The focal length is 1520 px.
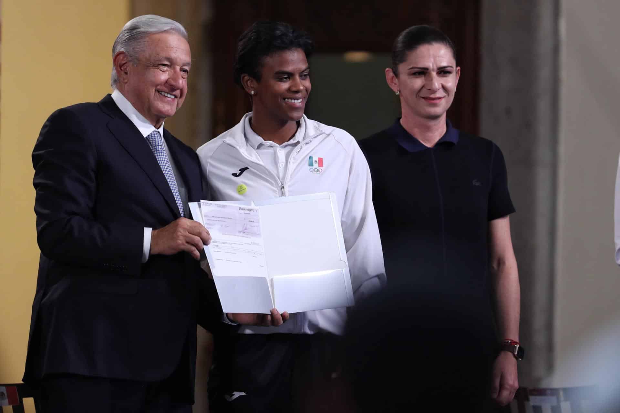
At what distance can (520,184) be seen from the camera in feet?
32.4

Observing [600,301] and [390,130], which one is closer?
[390,130]

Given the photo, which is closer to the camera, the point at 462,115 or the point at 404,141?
the point at 404,141

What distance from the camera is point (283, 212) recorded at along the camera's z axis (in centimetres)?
442

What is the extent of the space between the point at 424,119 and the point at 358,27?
5655mm

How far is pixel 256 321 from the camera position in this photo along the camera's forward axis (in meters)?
4.35

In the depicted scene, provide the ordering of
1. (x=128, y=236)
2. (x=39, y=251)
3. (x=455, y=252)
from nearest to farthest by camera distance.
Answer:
(x=128, y=236)
(x=455, y=252)
(x=39, y=251)

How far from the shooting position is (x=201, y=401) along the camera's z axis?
357 inches

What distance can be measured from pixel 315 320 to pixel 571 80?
5.41 metres

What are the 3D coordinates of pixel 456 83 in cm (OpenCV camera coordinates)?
(50, -42, 523)

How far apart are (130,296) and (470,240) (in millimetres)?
1443

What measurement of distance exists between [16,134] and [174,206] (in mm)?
2191

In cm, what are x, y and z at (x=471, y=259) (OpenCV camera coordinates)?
(53, 17, 496)

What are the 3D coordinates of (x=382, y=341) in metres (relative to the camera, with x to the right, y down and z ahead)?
(0.10, 0.18, 2.05)

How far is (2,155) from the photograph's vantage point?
19.9 feet

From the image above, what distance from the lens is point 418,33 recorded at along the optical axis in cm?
514

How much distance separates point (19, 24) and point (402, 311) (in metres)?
4.36

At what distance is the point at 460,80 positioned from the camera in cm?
1069

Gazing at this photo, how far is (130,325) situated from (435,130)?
1.72 m

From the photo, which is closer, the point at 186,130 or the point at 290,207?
the point at 290,207

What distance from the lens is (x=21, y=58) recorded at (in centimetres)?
611

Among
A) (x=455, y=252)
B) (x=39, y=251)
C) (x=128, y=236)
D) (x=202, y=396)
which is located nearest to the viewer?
(x=128, y=236)

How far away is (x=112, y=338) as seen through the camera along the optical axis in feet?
12.7
